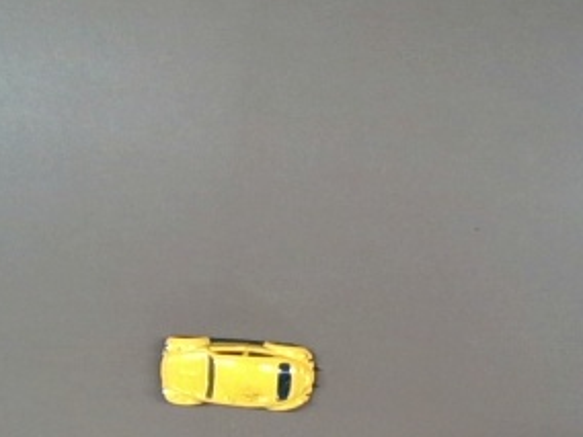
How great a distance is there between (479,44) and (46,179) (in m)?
0.313

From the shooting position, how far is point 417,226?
1.824 feet

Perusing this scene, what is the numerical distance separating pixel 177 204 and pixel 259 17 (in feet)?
0.455

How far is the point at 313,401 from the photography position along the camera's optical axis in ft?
1.826

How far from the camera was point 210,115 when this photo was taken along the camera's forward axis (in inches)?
22.16

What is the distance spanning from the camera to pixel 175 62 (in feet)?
1.851

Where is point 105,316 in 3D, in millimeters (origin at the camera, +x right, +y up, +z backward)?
(-133, -71, -564)

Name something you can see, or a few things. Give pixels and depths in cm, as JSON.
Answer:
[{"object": "car", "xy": [237, 378], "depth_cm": 52.3}]

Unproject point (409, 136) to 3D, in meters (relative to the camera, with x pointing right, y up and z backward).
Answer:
(0.081, 0.055, -0.557)

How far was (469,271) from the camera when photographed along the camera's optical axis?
21.80 inches

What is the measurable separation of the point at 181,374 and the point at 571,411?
27.5 cm

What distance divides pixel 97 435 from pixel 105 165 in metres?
0.194

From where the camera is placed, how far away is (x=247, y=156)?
1.842 feet

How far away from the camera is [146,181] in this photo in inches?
22.20

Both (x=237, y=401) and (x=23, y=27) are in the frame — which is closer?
(x=237, y=401)

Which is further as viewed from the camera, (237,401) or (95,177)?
(95,177)

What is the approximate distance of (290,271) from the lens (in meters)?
0.559
